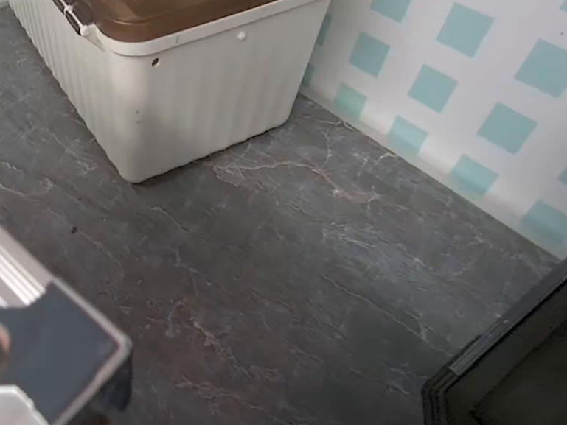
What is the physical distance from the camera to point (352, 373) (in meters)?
0.343

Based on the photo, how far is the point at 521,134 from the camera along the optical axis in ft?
1.519

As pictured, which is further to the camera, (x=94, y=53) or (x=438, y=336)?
(x=438, y=336)

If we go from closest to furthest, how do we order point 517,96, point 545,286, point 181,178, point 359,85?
1. point 545,286
2. point 181,178
3. point 517,96
4. point 359,85

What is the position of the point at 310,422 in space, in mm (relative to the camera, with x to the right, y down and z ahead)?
(12, 115, 315)

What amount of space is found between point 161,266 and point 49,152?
147 mm

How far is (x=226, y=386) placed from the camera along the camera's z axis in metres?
0.313

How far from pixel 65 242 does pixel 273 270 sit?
0.505 ft

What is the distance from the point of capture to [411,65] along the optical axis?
1.595 feet

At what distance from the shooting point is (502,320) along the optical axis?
28.9 cm

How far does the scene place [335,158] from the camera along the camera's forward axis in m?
0.463

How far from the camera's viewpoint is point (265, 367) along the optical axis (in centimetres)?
32.9

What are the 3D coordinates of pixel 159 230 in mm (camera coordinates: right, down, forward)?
(-94, 13, 373)

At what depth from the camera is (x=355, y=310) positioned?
373 millimetres

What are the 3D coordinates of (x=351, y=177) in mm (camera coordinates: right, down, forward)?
(48, -27, 452)

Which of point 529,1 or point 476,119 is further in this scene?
point 476,119

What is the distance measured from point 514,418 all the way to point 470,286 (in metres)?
0.133

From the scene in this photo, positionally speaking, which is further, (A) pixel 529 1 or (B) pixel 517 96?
(B) pixel 517 96

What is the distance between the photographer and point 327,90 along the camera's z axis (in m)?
0.549

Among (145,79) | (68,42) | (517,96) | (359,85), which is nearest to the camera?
(145,79)

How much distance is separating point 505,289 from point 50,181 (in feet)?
1.116

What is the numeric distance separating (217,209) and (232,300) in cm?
7.7

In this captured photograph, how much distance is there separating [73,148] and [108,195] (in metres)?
0.061
